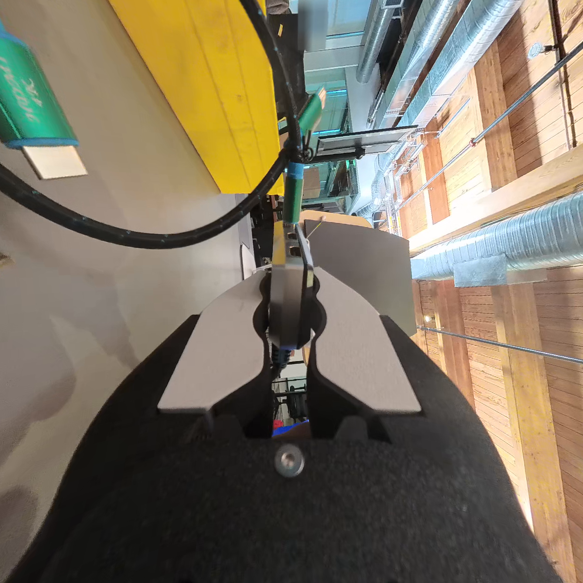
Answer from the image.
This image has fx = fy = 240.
viewer distance to the point at 208,348 ... 79 millimeters
range to the point at 70,437 ... 106 millimeters
the point at 128,379 z-depth ... 69 millimeters
the point at 44,379 depth (from camera) ... 97 millimeters
